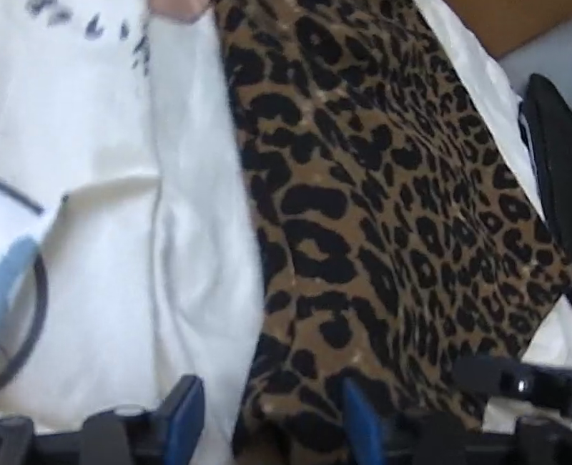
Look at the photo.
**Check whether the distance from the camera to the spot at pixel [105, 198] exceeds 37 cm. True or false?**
false

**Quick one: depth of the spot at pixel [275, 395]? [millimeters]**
approximately 164 mm

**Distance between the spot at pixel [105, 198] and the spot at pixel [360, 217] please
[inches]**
approximately 4.1 in

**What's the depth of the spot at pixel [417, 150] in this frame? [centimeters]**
approximately 30.1 cm

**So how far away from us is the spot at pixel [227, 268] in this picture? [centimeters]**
approximately 20.3 cm

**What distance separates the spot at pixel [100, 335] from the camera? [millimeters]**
approximately 153 mm

